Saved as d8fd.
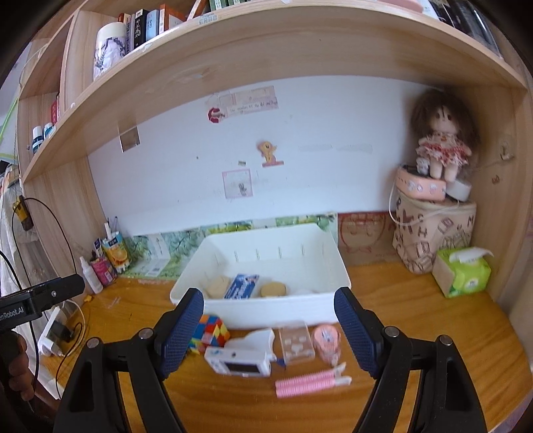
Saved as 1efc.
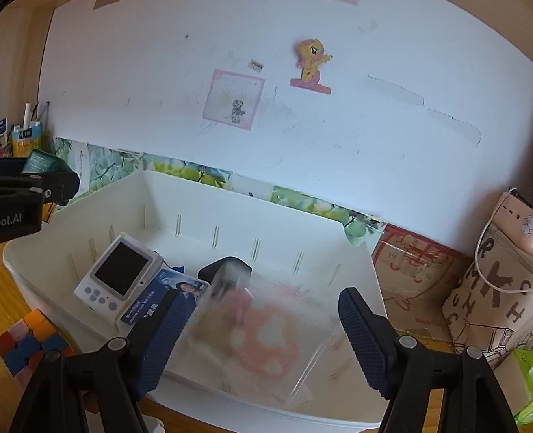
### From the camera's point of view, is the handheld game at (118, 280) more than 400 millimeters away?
No.

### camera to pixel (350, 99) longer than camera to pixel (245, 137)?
No.

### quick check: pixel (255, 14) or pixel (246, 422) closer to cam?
pixel (246, 422)

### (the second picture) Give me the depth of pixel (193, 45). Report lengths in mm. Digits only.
277

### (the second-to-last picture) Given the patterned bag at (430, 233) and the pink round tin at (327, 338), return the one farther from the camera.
patterned bag

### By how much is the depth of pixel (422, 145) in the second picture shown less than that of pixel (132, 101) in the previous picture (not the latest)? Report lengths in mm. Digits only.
75

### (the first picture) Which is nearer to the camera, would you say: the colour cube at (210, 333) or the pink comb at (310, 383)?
pink comb

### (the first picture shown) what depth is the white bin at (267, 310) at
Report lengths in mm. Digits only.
308

